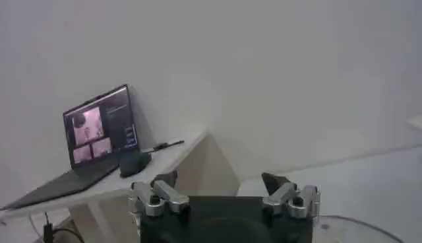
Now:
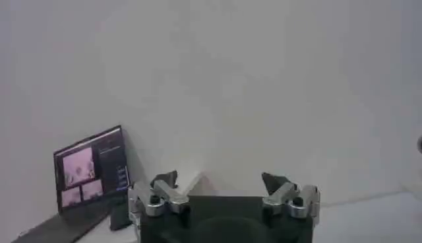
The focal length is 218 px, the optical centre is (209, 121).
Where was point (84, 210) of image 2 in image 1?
[95, 166]
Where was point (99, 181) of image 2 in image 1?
[107, 139]
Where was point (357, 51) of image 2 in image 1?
out of view
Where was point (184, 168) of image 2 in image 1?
[190, 127]
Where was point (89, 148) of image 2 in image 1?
[96, 108]
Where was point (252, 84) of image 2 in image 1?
[260, 39]
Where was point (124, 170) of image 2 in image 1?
[131, 128]
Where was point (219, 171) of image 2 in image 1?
[225, 129]
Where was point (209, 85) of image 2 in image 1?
[216, 41]
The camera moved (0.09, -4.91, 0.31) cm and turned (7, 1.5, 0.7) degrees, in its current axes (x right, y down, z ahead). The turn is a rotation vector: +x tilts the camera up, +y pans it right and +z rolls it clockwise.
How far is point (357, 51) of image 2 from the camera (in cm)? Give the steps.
In image 1: out of view, so can't triangulate
Depth by eye ≈ 56.4 cm
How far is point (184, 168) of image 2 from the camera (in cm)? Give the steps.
In image 1: (190, 127)
Lens distortion: small
Corrected for the turn = (190, 127) rotated by (-7, -1.5, -0.7) degrees = (184, 154)
Parallax in y = 154 - 168 = -14 px
Pixels from centre = 154 - 121 = 33 px
Depth = (focal length * move down - pixels from centre * move ahead) / parallax = (218 * (-4.91) - 33 * 0.31) / (-14) = (-1070.38 - 10.23) / (-14) = -1080.61 / (-14) = 77.2 cm
